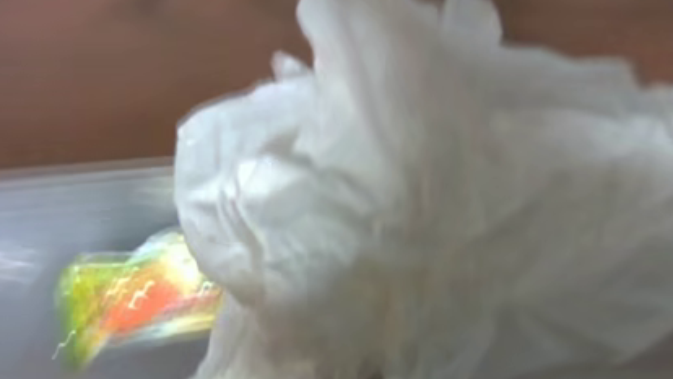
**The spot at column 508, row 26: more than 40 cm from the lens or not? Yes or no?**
No.

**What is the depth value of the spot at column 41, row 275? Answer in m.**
~0.332 m.

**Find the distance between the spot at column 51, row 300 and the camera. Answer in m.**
~0.328 m.

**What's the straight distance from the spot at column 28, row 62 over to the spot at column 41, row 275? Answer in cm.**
~14.2 cm.

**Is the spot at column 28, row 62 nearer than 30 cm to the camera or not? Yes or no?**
No.

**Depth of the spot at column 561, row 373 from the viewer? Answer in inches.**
~10.5 in.

